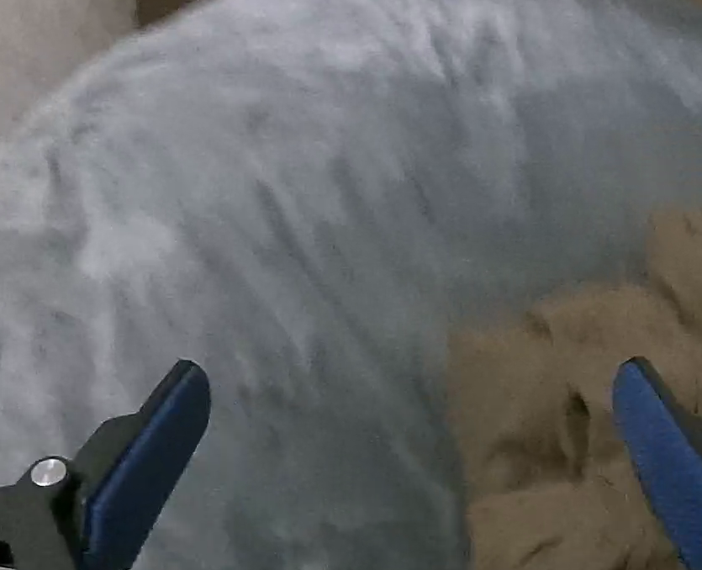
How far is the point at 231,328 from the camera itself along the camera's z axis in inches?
11.34

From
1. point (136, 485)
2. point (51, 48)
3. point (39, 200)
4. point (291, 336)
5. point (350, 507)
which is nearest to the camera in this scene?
point (136, 485)

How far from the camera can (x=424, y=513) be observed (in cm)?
22.4

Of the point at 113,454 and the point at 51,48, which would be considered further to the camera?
the point at 51,48

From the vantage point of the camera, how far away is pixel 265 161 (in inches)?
15.66

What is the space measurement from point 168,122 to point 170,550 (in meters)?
0.358

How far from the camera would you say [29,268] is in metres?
0.315

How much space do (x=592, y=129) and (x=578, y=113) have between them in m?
0.031

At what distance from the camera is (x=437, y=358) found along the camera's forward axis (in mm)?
286

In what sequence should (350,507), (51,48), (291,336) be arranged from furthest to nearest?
(51,48) > (291,336) > (350,507)

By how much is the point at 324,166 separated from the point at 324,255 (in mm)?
97

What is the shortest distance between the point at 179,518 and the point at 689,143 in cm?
56.3

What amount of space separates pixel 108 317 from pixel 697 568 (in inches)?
11.93

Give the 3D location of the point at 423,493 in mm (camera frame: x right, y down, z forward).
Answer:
(31, 98, 231)

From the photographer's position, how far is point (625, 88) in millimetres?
545

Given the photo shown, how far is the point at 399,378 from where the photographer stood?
27.6 centimetres

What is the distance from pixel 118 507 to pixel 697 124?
644 millimetres

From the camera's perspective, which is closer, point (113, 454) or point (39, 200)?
point (113, 454)

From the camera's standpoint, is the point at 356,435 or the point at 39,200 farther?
the point at 39,200

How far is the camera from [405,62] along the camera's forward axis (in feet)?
1.803

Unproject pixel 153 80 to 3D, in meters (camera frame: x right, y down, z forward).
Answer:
(-0.210, -0.206, 0.492)

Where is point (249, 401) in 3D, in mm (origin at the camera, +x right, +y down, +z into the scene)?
(-52, 59, 259)

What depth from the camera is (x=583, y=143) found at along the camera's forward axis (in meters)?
0.448
